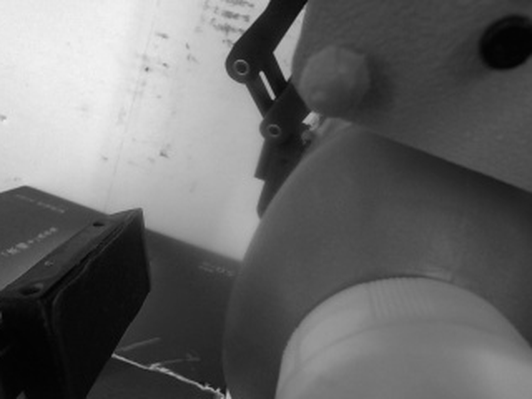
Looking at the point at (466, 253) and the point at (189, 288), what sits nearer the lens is the point at (466, 253).
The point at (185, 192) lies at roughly 0.35 meters from the camera.
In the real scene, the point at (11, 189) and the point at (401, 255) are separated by 0.42 meters, point to point.
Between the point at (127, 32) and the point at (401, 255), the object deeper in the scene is the point at (127, 32).
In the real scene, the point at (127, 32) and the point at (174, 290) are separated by 0.22 meters, point to point.
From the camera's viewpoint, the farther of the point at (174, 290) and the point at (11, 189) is the point at (11, 189).
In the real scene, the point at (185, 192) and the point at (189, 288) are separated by 0.10 meters, point to point.
